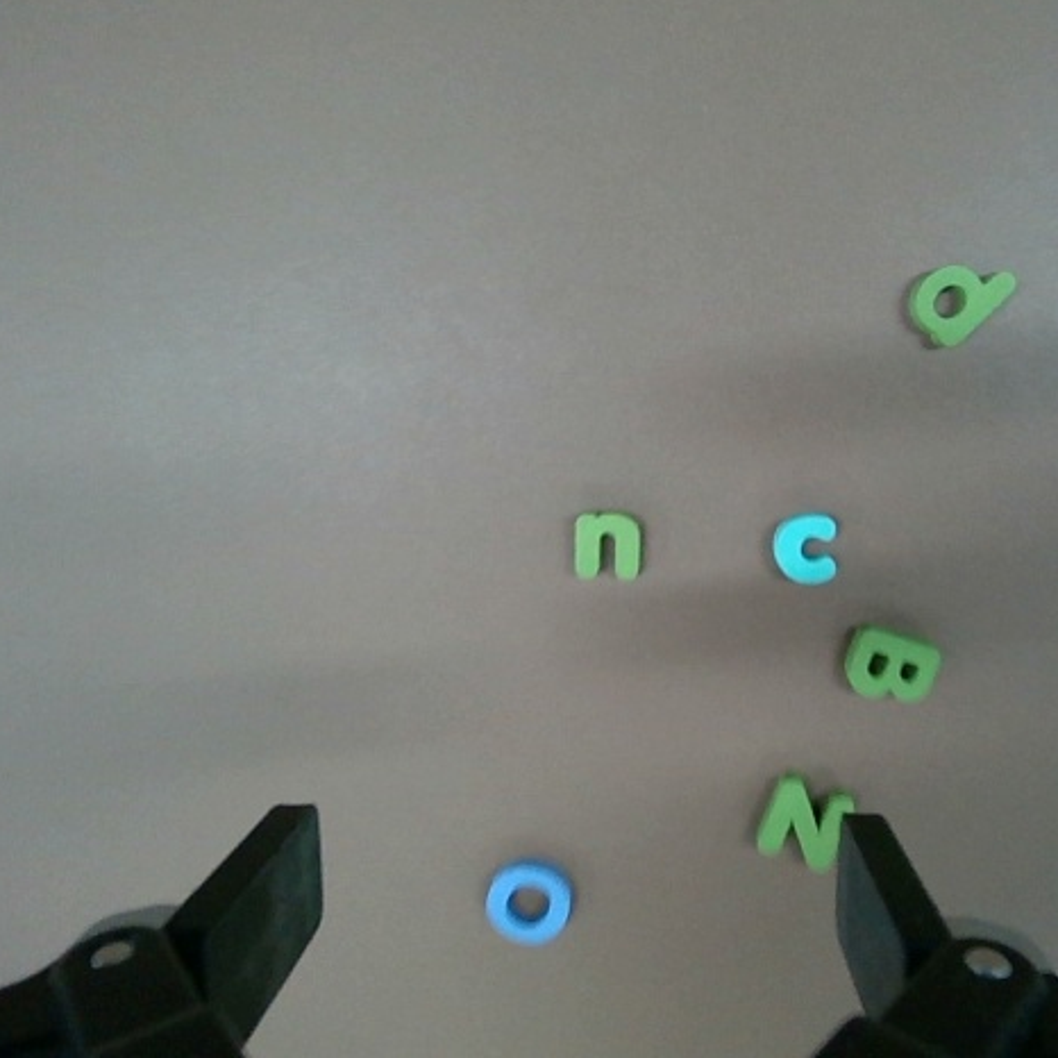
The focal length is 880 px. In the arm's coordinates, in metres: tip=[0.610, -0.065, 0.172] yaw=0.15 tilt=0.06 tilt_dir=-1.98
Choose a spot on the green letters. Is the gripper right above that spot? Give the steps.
Green letters: pixel (895, 661)
Where the gripper would land: (622, 627)
Error right in the picture ~ 0.100 m
Error up in the picture ~ -0.013 m
Picture right, in the arm's axes = (cos(yaw), sin(yaw)) = (cos(0.15), sin(0.15)) = (0.989, 0.149)
Picture up, in the arm's axes = (-sin(yaw), cos(yaw)) = (-0.149, 0.989)
Move = error right * picture right + error up * picture up = 0.100 * (0.989, 0.149) + (-0.013) * (-0.149, 0.989) = (0.101, 0.002) m
Goal = tip + move = (0.610, -0.065) + (0.101, 0.002) = (0.711, -0.063) m
Distance to move = sqrt(0.101**2 + 0.002**2) = 0.101 m
Lined up (within 0.02 m)? 0.101 >= 0.02, so no
